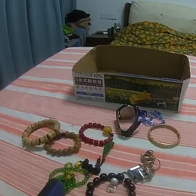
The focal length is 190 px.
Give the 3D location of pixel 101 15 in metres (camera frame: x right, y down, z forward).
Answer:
(-0.005, -1.150, 2.469)

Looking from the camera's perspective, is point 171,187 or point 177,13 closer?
point 171,187

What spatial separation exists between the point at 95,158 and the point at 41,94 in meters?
0.28

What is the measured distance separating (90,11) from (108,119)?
8.059ft

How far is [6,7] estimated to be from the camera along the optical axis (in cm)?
133.7

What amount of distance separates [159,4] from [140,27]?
1.408 feet

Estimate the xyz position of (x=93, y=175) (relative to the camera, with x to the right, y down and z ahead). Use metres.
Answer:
(-0.010, 0.119, 0.276)

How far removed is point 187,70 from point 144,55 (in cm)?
14.8

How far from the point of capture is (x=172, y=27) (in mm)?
2019

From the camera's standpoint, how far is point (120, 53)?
0.57 m

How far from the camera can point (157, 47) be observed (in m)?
1.90

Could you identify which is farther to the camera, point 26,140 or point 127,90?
point 127,90

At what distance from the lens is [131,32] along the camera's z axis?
2080 millimetres

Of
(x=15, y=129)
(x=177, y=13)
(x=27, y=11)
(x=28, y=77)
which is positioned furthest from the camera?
(x=177, y=13)

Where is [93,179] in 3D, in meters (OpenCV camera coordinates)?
(-0.011, 0.122, 0.268)

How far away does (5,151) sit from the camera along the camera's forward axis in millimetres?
333

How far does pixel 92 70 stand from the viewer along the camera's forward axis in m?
0.57

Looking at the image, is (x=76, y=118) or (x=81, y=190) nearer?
(x=81, y=190)

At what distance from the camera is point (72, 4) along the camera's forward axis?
7.894ft

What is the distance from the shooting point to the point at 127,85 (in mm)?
412

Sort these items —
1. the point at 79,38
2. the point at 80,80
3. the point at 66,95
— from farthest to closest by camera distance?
the point at 79,38 > the point at 66,95 > the point at 80,80

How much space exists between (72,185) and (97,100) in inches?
9.42

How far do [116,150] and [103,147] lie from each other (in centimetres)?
2.4
